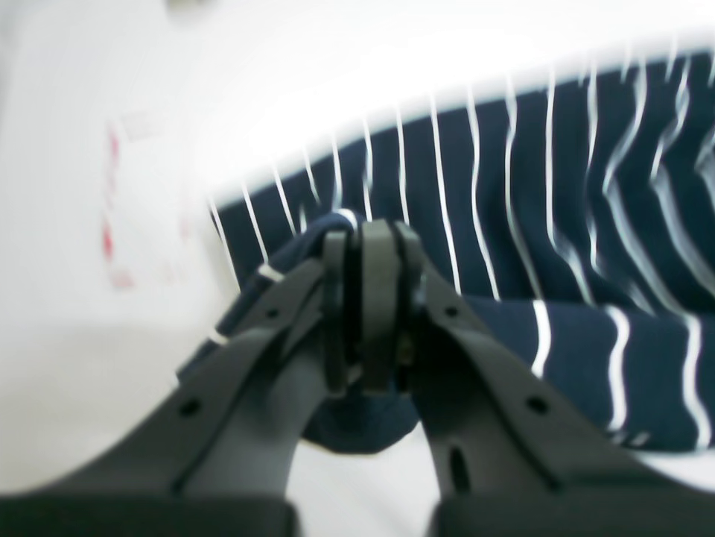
Looking at the spot at pixel (243, 37) and the spot at pixel (615, 212), the one further back is the spot at pixel (243, 37).
Of the spot at pixel (126, 189) and the spot at pixel (611, 95), the camera is closer to the spot at pixel (611, 95).
Of the spot at pixel (399, 36) and the spot at pixel (214, 464), the one sitting further away is the spot at pixel (399, 36).
